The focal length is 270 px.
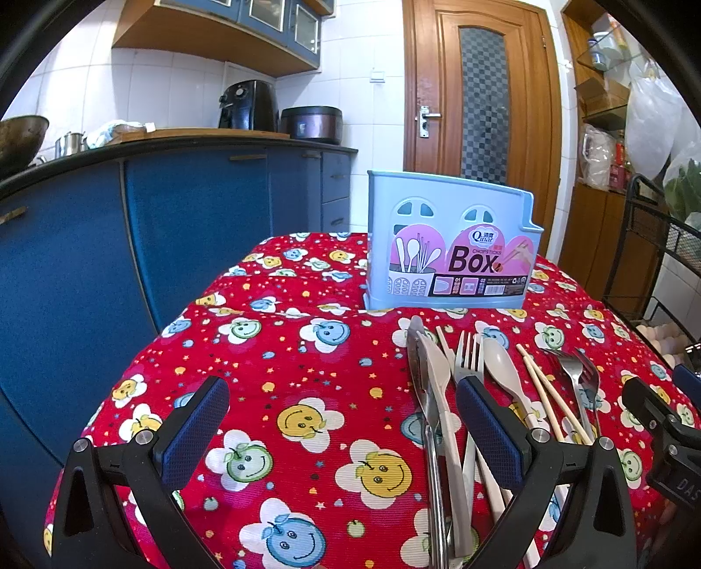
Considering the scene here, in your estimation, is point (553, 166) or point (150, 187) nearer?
point (150, 187)

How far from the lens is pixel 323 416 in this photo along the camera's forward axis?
15.3cm

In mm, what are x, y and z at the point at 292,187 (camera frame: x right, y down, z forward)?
(-185, -395, 880)

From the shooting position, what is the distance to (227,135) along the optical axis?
0.508m

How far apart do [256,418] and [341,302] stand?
0.172m

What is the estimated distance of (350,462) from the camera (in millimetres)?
125

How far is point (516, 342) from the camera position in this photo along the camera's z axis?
0.214m

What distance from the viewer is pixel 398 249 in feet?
0.760

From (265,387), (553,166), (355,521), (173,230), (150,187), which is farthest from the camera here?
(553,166)

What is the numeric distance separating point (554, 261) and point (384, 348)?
147.5 cm

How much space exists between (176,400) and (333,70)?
1681 millimetres

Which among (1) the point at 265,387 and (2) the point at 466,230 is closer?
(1) the point at 265,387

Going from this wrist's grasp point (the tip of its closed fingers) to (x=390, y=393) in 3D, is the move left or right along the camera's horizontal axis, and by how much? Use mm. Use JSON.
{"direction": "right", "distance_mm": 30}

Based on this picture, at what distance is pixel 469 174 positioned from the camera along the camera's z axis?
3.872ft

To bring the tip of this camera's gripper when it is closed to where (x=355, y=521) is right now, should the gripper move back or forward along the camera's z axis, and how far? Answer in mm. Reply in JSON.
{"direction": "back", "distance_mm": 36}

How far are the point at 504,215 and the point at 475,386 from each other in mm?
190

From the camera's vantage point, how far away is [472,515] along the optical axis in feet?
0.295

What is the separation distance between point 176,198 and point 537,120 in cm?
157.7

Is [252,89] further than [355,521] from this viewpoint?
Yes

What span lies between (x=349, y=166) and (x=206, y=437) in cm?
148.8

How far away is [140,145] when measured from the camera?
0.319 meters

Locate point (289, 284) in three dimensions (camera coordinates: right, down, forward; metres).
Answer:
(-0.067, -0.019, 0.322)

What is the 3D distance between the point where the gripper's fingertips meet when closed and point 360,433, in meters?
0.044

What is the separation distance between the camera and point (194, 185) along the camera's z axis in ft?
1.606

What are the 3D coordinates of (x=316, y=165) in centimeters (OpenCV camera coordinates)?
(-11.5, -54.9, 100.2)

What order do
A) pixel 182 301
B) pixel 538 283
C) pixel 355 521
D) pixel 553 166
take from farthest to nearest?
pixel 553 166, pixel 182 301, pixel 538 283, pixel 355 521

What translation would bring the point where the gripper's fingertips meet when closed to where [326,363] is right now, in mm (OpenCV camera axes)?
(-14, 13, 67)
